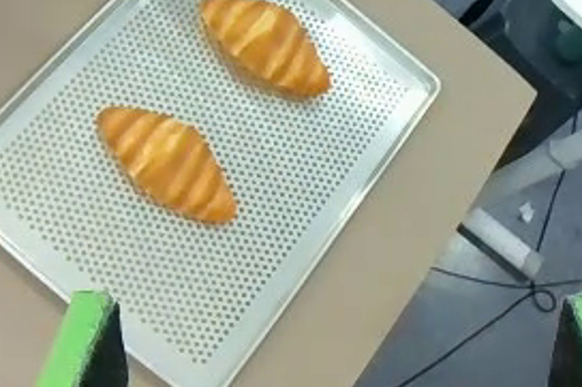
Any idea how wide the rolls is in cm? Something like 7.1 centimeters.
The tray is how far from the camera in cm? Somewhere near 72.6 centimeters.
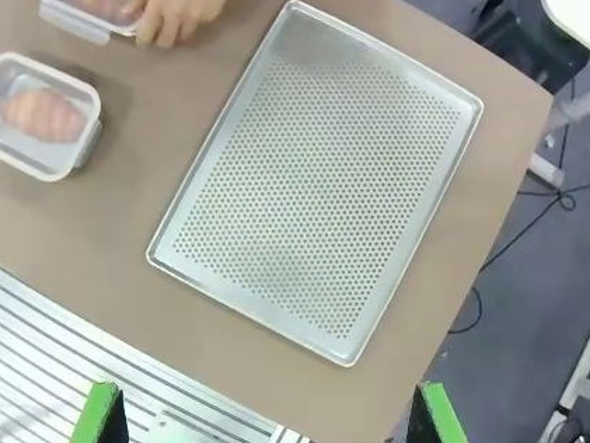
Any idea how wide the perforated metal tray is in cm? Something like 30.8 centimeters.
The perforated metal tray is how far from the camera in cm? Somewhere near 65.0 centimeters.
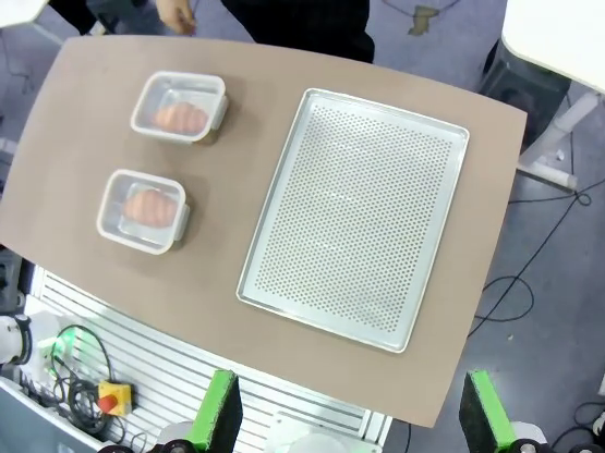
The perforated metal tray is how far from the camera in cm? Somewhere near 66.9 centimeters.
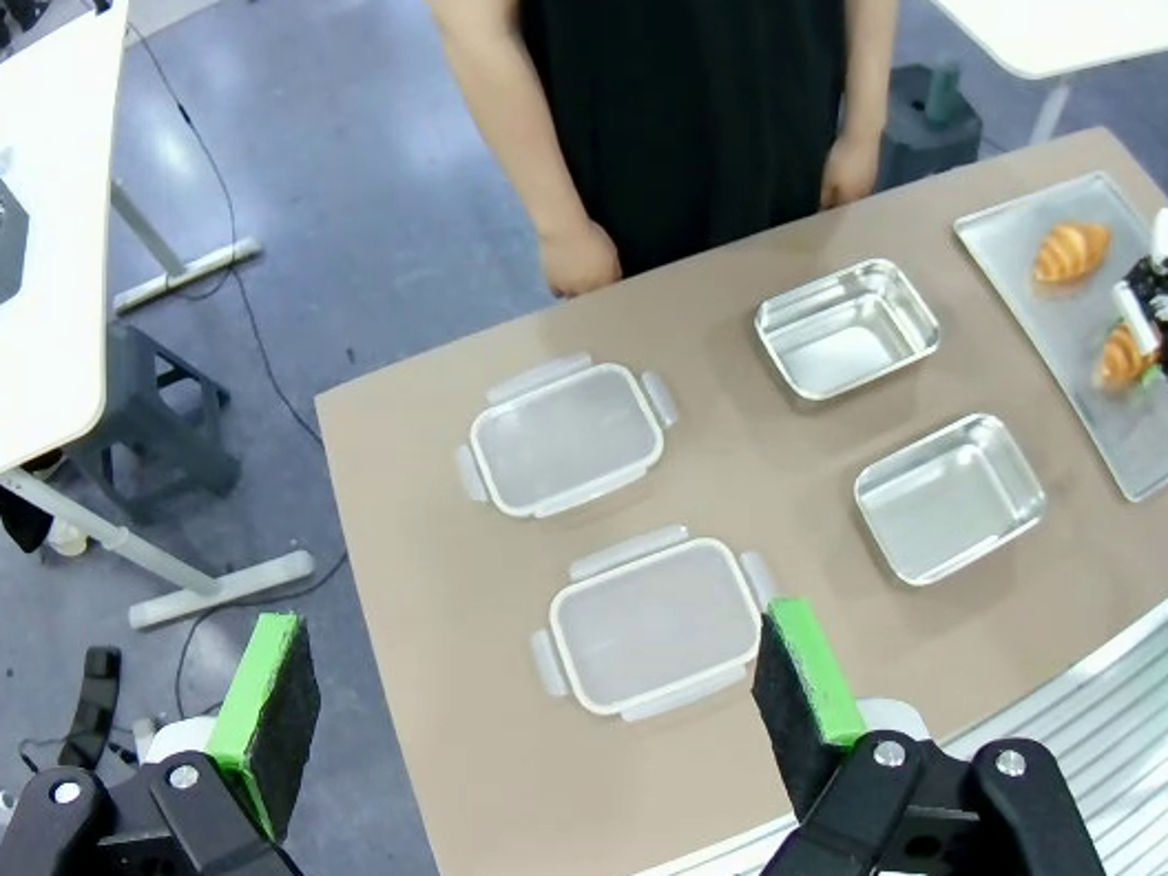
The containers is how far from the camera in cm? Somewhere near 85.3 centimeters.
